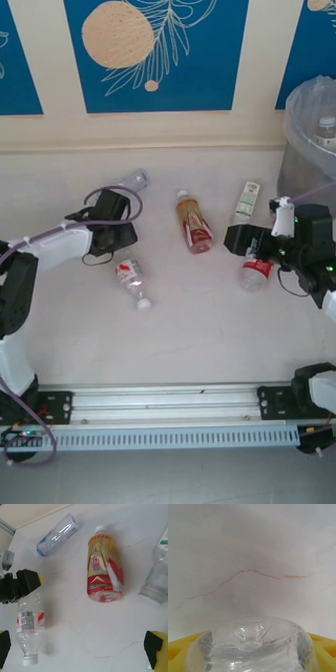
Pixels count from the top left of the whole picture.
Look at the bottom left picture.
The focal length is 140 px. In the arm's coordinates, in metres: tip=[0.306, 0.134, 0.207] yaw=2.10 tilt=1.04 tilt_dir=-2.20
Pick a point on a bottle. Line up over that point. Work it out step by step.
Bottle: at (30, 621)
Spot straight below the gripper: (140, 647)
Offset right in the image ≈ -0.217 m
Offset up in the image ≈ 0.056 m
Image right, in the arm's axes = (cos(yaw), sin(yaw)) = (cos(2.10), sin(2.10)) = (-0.505, 0.863)
Image up, in the arm's axes = (-sin(yaw), cos(yaw)) = (-0.863, -0.505)
Move = offset right × image right + offset up × image up = -0.217 × (-0.505, 0.863) + 0.056 × (-0.863, -0.505) = (0.061, -0.216) m
Target = tip + move = (0.306, 0.134) + (0.061, -0.216) = (0.367, -0.082) m
Length of the move = √(0.061² + (-0.216)²) = 0.224 m
Lined up before moving (within 0.02 m)? 0.224 ≥ 0.02, so no
